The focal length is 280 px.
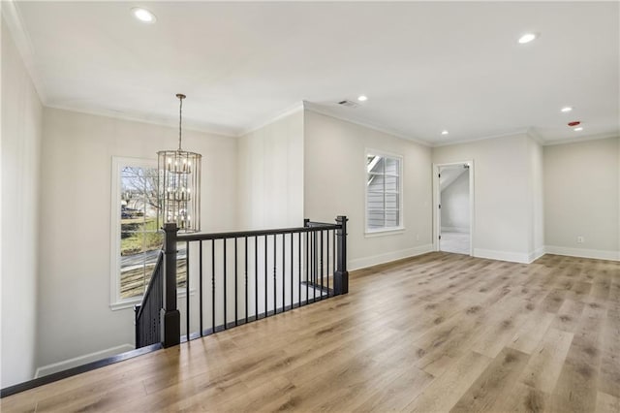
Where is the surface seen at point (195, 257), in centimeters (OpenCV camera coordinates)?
(-213, 94, 515)

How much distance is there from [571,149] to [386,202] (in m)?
4.43

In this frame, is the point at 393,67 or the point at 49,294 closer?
the point at 393,67

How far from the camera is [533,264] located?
5.30 m

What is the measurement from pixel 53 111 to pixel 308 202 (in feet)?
12.4

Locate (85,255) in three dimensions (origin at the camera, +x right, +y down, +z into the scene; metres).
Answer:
(-3.30, 0.72, 4.09)

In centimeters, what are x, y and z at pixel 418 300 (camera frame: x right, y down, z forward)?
(130, 111, 330)

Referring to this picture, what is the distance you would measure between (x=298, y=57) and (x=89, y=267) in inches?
165

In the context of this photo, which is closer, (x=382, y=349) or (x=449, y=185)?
(x=382, y=349)

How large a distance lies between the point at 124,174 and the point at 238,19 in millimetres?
3461

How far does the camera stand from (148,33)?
238 centimetres

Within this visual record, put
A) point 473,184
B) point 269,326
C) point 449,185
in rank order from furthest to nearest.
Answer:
point 449,185
point 473,184
point 269,326

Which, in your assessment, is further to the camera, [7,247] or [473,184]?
[473,184]

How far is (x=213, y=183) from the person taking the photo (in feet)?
17.7

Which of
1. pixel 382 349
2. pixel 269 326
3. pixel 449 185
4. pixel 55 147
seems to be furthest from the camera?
pixel 449 185

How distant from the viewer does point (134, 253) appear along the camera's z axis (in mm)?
4582

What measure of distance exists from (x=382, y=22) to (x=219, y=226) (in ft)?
14.4

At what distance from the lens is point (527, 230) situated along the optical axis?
17.4 feet

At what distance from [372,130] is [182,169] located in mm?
3336

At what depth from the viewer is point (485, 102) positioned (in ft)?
13.1

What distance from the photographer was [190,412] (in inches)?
59.6

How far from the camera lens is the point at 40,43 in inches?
97.7

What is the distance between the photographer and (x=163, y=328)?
226cm
